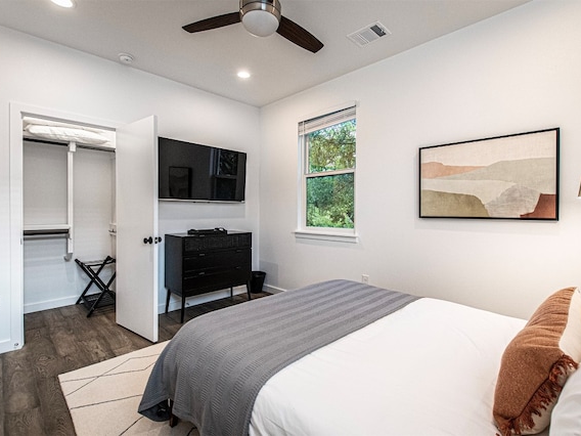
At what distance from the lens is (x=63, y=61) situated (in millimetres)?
2900

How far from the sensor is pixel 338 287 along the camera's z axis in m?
2.29

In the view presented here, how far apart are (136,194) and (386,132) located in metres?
2.59

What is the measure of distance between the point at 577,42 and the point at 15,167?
14.7 ft

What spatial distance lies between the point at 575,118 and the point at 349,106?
1964mm

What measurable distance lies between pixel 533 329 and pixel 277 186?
11.6ft

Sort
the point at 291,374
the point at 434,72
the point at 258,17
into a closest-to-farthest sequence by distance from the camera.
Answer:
the point at 291,374 → the point at 258,17 → the point at 434,72

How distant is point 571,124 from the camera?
81.8 inches

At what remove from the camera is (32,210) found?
3.73m

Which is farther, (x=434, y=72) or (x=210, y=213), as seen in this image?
(x=210, y=213)

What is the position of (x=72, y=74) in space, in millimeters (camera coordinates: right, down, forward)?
(-2102, -1385, 2950)

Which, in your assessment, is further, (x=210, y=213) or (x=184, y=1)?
(x=210, y=213)

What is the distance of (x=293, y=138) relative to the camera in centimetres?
409

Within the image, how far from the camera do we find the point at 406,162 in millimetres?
2945

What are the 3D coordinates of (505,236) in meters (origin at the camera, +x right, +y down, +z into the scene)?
(1.70, 0.15, 2.36)

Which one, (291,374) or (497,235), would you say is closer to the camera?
(291,374)

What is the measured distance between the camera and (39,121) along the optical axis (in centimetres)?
349

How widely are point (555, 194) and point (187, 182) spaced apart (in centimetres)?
348

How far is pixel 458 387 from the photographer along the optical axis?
105cm

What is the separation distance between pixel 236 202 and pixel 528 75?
11.1 ft

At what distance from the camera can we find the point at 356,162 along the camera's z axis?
3382mm

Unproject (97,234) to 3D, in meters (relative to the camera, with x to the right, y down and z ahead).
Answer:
(-2.64, 0.23, 4.19)

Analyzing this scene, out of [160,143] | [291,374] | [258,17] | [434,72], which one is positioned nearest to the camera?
[291,374]
